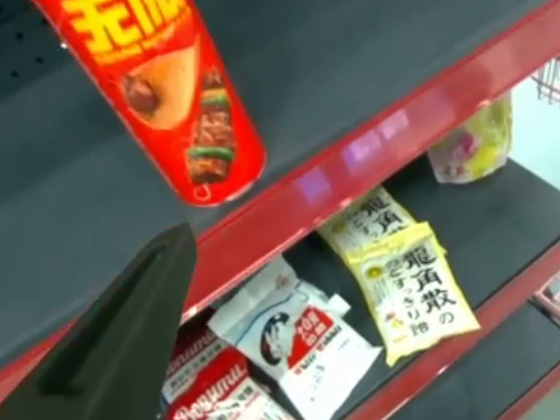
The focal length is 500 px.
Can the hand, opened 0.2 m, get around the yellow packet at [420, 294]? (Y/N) Y
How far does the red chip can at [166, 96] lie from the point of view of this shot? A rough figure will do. 26 cm
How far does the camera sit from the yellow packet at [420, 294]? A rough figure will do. 70 cm
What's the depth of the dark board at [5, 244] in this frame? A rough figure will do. 36 cm
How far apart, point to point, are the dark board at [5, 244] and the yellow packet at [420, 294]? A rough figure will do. 49 cm
